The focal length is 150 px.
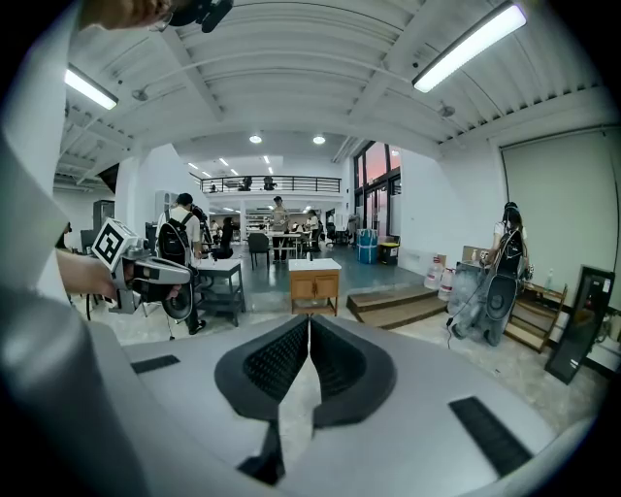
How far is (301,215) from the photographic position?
7.884 m

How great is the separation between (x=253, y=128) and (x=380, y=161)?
483.1 cm

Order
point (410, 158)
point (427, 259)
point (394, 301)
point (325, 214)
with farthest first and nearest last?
point (325, 214)
point (410, 158)
point (427, 259)
point (394, 301)

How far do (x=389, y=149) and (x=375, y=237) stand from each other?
3312 millimetres

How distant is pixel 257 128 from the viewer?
166.2 centimetres

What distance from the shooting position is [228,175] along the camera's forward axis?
6.964 meters

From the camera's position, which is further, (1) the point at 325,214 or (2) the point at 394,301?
(1) the point at 325,214

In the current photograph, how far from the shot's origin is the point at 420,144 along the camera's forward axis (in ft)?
6.443

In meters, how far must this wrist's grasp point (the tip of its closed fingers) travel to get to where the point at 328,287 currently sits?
1.663

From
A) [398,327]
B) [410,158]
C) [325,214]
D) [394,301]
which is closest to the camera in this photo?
[398,327]

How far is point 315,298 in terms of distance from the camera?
1692 mm

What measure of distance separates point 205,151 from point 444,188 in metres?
9.390

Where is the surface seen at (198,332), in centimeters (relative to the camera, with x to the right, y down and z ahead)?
(-136.4, 104.9, 136.2)

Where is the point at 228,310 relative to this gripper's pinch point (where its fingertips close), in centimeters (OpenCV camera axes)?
(-106.4, 78.0, 155.6)

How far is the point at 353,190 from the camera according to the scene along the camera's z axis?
6.923 m

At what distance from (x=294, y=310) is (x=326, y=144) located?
748.9cm

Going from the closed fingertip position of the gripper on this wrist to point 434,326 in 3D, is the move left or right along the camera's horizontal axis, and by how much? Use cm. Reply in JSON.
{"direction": "right", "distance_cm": 161.1}

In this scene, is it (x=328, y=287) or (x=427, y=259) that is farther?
(x=427, y=259)

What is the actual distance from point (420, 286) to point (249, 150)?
8344 millimetres

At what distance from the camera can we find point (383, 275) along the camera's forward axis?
278.7 centimetres

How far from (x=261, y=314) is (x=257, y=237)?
1553 millimetres

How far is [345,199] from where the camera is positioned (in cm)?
721.1

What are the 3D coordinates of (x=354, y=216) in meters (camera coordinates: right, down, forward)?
(1.939, -1.290, 6.449)

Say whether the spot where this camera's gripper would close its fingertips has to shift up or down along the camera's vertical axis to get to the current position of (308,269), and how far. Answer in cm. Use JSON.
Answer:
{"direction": "down", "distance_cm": 21.8}

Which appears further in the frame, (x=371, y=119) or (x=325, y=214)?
(x=325, y=214)

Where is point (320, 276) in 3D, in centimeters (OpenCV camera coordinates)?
(10.3, 35.2, 166.5)

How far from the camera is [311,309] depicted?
1.929 meters
